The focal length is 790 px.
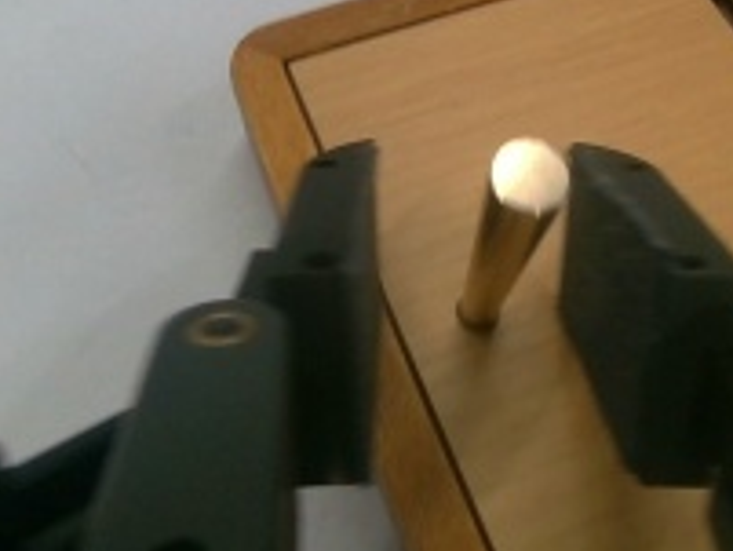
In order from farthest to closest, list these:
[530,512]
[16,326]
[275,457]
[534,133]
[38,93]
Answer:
[38,93], [16,326], [534,133], [530,512], [275,457]

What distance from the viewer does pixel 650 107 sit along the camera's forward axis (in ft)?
0.384

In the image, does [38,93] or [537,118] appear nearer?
[537,118]

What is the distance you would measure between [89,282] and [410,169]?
2.44 inches

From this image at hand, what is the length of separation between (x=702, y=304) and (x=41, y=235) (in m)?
0.113

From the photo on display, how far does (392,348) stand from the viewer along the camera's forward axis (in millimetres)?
99

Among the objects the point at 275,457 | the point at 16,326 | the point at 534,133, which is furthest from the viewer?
the point at 16,326

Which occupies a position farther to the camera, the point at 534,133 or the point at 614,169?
the point at 534,133

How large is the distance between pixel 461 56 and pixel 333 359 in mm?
71

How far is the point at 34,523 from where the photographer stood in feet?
0.226

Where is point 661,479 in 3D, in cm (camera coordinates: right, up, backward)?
(3.1, -2.2, -8.3)

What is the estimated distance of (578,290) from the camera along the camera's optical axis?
95mm

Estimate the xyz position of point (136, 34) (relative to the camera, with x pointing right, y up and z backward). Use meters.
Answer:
(-0.047, 0.049, -0.163)

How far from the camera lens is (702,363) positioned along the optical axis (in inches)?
3.03

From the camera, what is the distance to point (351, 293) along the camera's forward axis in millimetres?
78

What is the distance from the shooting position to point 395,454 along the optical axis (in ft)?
0.309

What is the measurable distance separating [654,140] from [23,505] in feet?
0.297

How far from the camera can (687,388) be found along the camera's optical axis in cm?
7.8

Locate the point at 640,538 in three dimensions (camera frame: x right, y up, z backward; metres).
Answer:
(0.031, -0.030, -0.089)

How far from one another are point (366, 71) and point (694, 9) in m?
0.059

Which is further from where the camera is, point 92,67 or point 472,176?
point 92,67

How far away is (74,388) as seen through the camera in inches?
5.13

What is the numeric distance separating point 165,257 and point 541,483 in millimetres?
78
